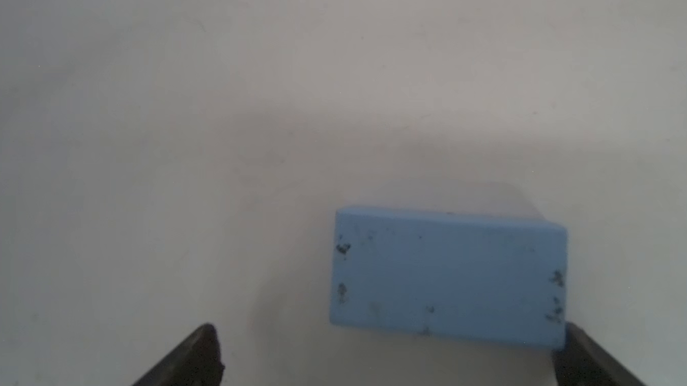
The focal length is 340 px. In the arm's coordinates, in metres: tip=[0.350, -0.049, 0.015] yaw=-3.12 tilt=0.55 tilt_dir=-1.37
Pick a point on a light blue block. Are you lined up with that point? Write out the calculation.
Light blue block: at (449, 276)
Spot straight below the gripper: (388, 331)
Gap right in the picture ≈ 0.017 m
Gap up in the picture ≈ 0.019 m
Picture right, in the arm's axes = (cos(yaw), sin(yaw)) = (cos(-3.12), sin(-3.12)) = (-1.000, -0.022)
Picture up, in the arm's axes = (-sin(yaw), cos(yaw)) = (0.022, -1.000)
Move = gap right · picture right + gap up · picture up = 0.017 · (-1.000, -0.022) + 0.019 · (0.022, -1.000) = (-0.017, -0.019) m
Goal = tip + move = (0.350, -0.049) + (-0.017, -0.019) = (0.333, -0.068) m
Distance to move = √((-0.017)² + (-0.019)²) = 0.025 m
Lined up (within 0.02 m)? 0.025 ≥ 0.02, so no
